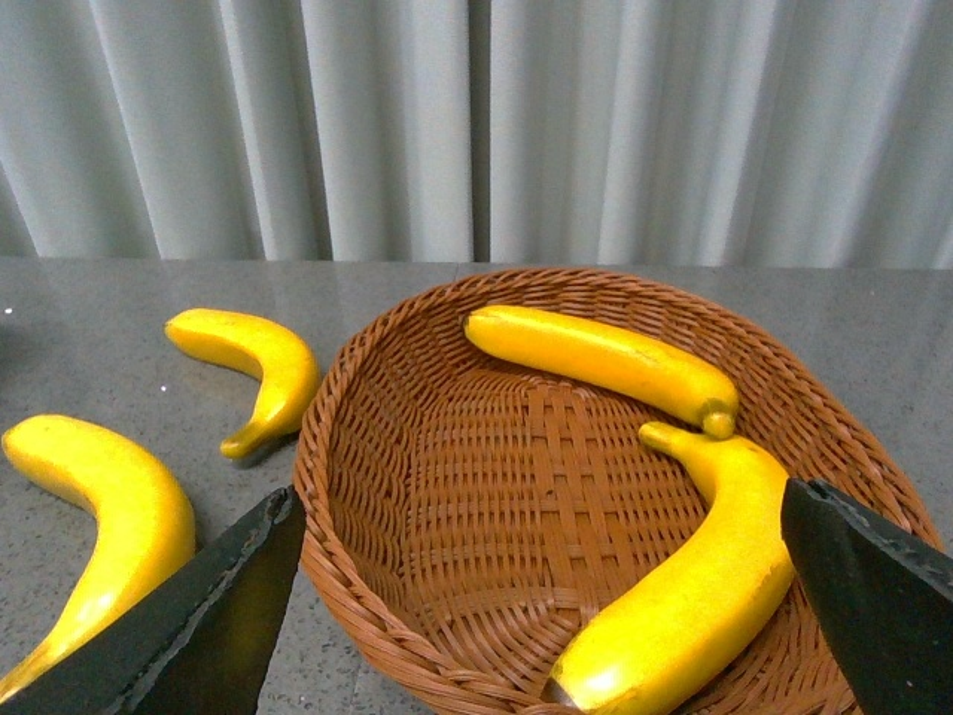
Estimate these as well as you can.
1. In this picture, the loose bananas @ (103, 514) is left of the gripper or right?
left
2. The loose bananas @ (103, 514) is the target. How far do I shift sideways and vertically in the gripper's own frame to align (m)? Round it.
0.18 left and 0.12 down
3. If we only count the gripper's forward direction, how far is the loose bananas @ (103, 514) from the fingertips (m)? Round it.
0.12
